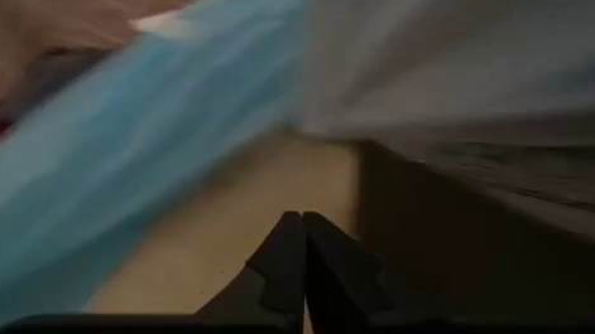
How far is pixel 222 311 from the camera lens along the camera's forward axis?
5.7 centimetres

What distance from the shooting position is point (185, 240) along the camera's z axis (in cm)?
24.8

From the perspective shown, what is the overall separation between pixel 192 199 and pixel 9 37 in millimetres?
818

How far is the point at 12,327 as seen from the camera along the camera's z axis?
0.033 m

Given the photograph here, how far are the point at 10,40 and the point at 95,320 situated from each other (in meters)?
1.022

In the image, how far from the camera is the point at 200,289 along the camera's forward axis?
8.89 inches

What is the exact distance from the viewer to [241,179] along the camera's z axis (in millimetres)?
289

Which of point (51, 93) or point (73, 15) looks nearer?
point (51, 93)

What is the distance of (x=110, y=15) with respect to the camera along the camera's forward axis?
0.981m

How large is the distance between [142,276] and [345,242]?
0.581ft

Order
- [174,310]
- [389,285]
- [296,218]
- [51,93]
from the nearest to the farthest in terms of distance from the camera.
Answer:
1. [389,285]
2. [296,218]
3. [174,310]
4. [51,93]

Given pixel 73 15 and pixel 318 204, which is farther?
pixel 73 15

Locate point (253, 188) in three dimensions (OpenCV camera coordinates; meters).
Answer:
(-0.032, 0.015, 0.284)

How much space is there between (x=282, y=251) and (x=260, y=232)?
0.592 feet

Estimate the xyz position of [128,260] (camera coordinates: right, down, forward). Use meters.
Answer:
(-0.100, 0.055, 0.233)

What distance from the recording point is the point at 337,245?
3.35 inches

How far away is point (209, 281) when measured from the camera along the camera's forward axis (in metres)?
0.230

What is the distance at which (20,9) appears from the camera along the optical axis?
0.802 meters

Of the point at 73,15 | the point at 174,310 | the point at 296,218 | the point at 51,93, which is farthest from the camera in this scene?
the point at 73,15

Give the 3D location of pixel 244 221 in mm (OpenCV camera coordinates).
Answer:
(-35, 35, 263)

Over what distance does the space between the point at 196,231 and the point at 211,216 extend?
15mm

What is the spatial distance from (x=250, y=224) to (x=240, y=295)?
20.0 centimetres

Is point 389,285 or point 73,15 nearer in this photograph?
point 389,285
